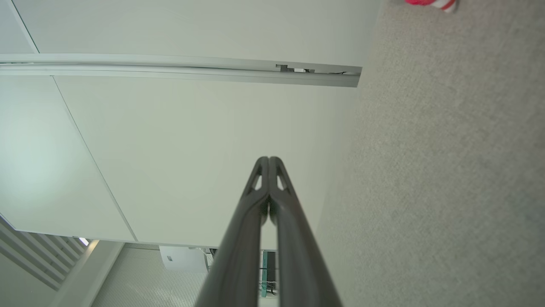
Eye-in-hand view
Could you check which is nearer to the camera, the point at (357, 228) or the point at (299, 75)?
the point at (357, 228)
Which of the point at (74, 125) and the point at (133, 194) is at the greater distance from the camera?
the point at (133, 194)
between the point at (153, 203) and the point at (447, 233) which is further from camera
the point at (153, 203)
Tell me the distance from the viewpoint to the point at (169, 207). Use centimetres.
about 106.2 centimetres
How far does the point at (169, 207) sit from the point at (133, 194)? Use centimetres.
about 17.9 centimetres
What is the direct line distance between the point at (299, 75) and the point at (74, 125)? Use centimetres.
about 87.4 centimetres
